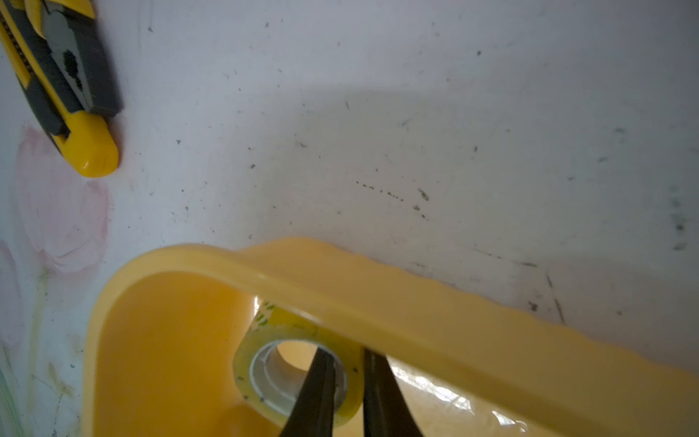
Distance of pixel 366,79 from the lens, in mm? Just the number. 106
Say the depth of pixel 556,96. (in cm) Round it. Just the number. 9
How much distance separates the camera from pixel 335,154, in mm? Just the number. 113
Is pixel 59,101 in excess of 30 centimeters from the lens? no
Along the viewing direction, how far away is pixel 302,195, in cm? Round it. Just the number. 12
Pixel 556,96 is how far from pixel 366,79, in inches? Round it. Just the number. 3
